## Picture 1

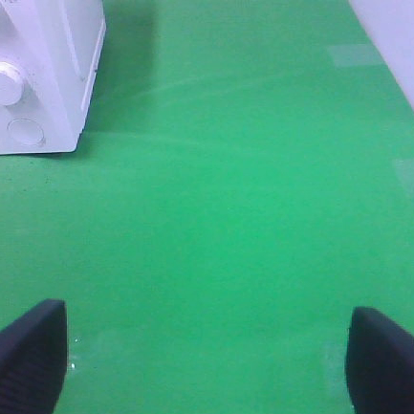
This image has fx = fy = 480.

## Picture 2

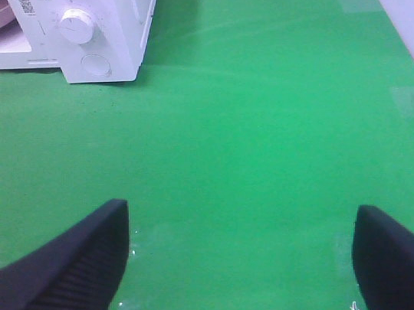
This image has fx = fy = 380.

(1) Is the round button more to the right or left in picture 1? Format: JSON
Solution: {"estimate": "left"}
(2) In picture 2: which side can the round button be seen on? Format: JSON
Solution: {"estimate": "left"}
